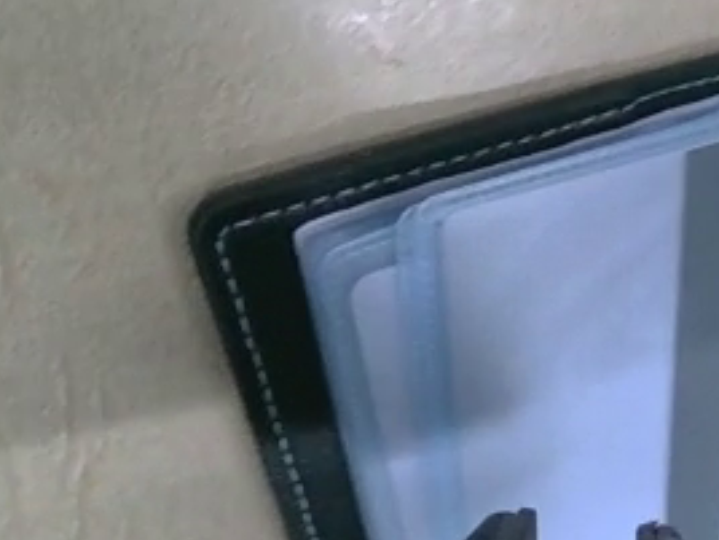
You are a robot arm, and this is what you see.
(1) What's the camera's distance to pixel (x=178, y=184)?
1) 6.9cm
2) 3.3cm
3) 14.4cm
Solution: 3
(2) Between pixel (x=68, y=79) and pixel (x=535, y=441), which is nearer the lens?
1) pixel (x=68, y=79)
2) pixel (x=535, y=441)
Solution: 1
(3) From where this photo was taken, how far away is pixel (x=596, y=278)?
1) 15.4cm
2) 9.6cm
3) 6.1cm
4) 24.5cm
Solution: 1
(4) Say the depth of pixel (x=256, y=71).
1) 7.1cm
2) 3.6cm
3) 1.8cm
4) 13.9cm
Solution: 4
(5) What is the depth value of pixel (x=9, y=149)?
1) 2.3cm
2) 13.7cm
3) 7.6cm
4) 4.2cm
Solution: 2
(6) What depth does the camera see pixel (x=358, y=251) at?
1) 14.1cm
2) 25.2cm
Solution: 1
